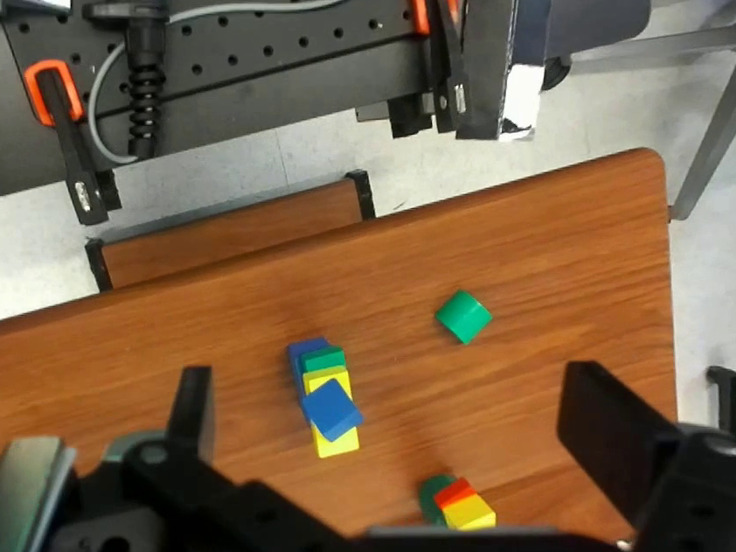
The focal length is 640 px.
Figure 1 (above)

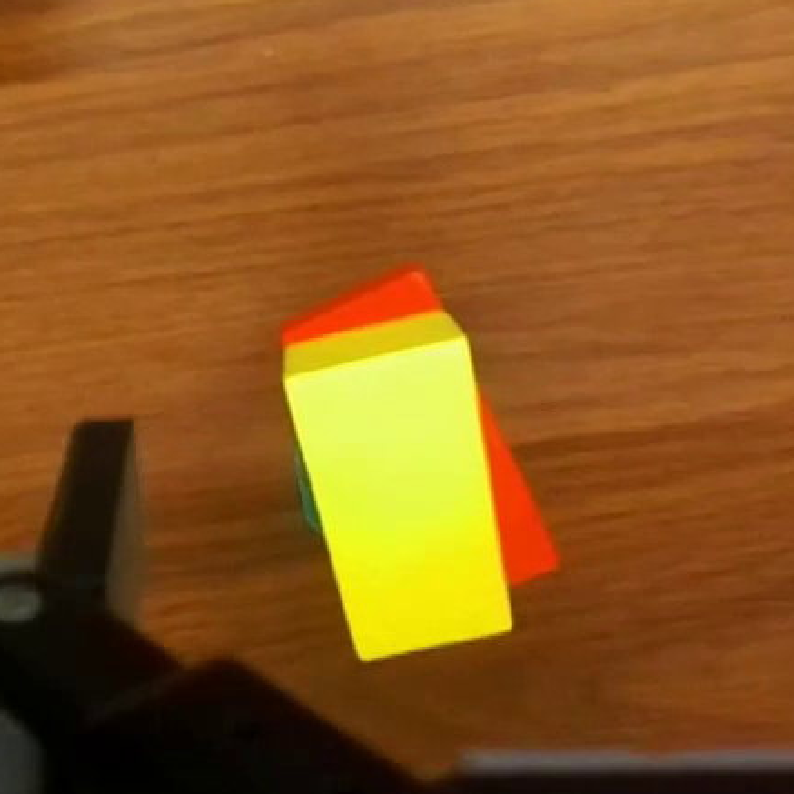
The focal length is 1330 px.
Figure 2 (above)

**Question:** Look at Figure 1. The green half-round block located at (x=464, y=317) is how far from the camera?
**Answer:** 50.5 centimeters

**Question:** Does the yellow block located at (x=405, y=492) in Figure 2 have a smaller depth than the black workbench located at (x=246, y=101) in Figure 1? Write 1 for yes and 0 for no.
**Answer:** 1

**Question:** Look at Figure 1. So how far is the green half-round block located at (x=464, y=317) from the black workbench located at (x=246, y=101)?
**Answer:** 23.4 centimeters

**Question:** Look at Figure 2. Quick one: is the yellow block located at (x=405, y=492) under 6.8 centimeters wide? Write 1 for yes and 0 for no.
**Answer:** 1

